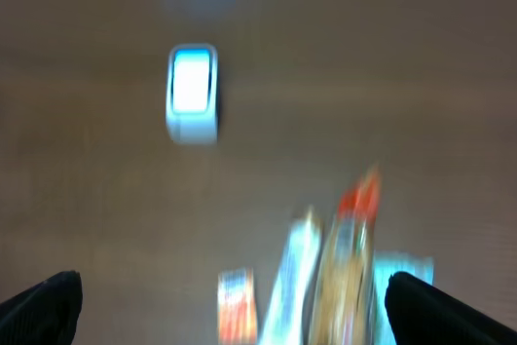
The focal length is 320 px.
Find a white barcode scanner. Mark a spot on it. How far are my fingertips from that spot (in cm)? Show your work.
Where the fingertips would meet: at (232, 290), depth ≈ 9.5 cm
White barcode scanner: at (193, 57), depth ≈ 57.0 cm
Forward = object depth - fingertip depth = 57.0 - 9.5 = 47.5 cm
Right of the fingertips ≈ -7.1 cm
Down from the fingertips ≈ -24.5 cm
Distance = √(forward² + right² + down²) = √(47.5² + (-7.1)² + (-24.5)²) = 53.9 cm
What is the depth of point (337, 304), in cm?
38.9
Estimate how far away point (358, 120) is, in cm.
56.7
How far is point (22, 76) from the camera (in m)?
0.761
